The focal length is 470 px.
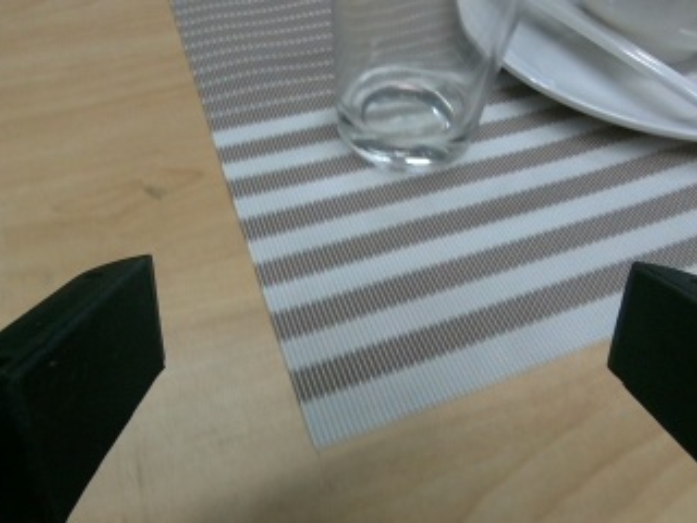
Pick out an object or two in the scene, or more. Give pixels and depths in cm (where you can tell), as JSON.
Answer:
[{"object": "plate", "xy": [621, 92], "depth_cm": 24.0}, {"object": "glass", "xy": [412, 75]}]

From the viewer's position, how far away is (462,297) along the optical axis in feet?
0.575

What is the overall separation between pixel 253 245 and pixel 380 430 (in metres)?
0.085

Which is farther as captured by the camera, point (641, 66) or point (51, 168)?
point (641, 66)

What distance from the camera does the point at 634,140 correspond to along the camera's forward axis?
227 mm

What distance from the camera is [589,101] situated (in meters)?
0.221

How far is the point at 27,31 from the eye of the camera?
0.265 metres

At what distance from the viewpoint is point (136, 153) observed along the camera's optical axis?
21.3 cm

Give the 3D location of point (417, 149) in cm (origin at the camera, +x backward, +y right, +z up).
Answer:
(-21.2, 3.1, 5.0)

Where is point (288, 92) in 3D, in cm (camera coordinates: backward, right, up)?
(-24.0, -3.1, 8.6)

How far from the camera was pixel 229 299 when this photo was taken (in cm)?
17.2

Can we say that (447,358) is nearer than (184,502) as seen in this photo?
No

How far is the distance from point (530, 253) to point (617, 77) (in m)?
0.128

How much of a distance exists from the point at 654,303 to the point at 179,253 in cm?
15.5

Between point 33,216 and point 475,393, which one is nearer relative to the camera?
point 475,393

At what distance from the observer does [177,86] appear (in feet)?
0.790

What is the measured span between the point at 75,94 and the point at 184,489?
0.659 feet

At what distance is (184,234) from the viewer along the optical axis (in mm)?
188
